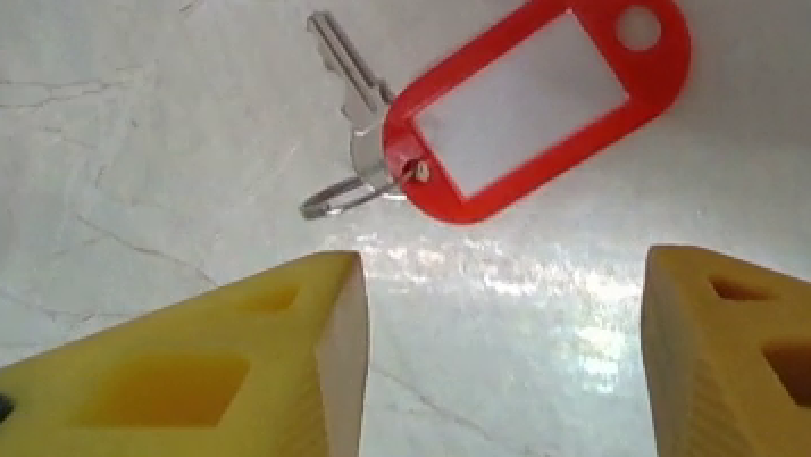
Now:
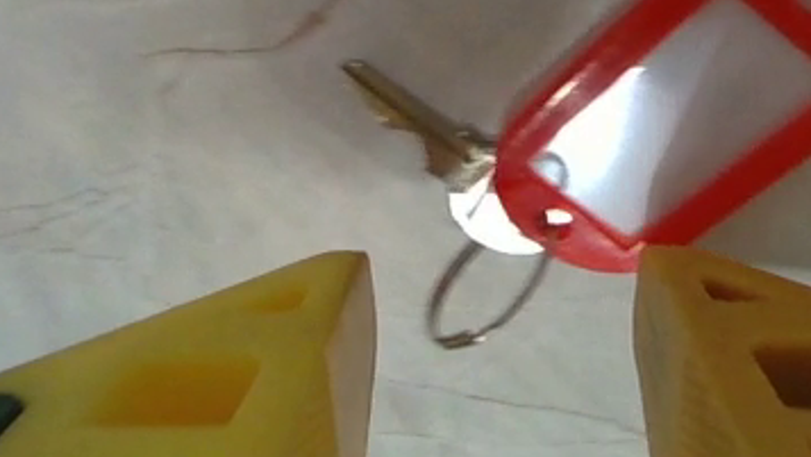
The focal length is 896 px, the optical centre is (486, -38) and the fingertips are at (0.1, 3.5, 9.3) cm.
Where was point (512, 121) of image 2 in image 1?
[411, 84]
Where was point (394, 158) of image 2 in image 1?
[322, 97]
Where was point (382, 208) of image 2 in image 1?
[301, 137]
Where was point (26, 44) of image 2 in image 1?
out of view
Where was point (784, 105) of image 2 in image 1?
[592, 107]
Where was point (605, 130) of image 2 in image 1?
[470, 104]
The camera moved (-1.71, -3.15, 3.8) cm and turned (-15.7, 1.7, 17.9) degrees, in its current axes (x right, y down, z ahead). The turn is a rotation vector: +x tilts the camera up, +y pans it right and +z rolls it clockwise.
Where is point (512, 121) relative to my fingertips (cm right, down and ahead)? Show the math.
Same point in image 1: (411, 84)
Lens distortion: small
With the camera's turn undone = (411, 84) rotated by (15.7, -1.7, -17.9) degrees = (388, -138)
Disparity in y = -138 − 121 = -259 px
Pixels from centre = -138 − (-38) = -100 px
Depth = (focal length × move down − pixels from centre × move ahead) / disparity = (896 × (-3.15) − (-100) × 3.8) / (-259) = (-2822.4 − (-380)) / (-259) = -2442.4 / (-259) = 9.4 cm
Right of the camera = (x − centre x) × depth / focal length = (512 − 486) × 9.4 / 896 = 0.3 cm
Down from the camera = (y − centre y) × depth / focal length = (121 − (-38)) × 9.4 / 896 = 1.7 cm
Offset = (right, down, depth) − fingertips = (0.3, 1.7, 9.4) − (0.1, 3.5, 9.3) = (0.2, -1.8, 0.1) cm
Between the fingers? maybe
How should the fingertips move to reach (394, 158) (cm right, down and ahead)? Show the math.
Same point in image 1: (322, 97)
Lens distortion: small
With the camera's turn undone = (322, 97) rotated by (15.7, -1.7, -17.9) degrees = (308, -98)
Disparity in y = -98 − 158 = -256 px
Pixels from centre = -98 − (-38) = -60 px
Depth = (focal length × move down − pixels from centre × move ahead) / disparity = (896 × (-3.15) − (-60) × 3.8) / (-256) = (-2822.4 − (-228)) / (-256) = -2594.4 / (-256) = 10.1 cm
Right of the camera = (x − centre x) × depth / focal length = (394 − 486) × 10.1 / 896 = -1.0 cm
Down from the camera = (y − centre y) × depth / focal length = (158 − (-38)) × 10.1 / 896 = 2.2 cm
Offset = (right, down, depth) − fingertips = (-1.0, 2.2, 10.1) − (0.1, 3.5, 9.3) = (-1.1, -1.3, 0.8) cm
Between the fingers? maybe
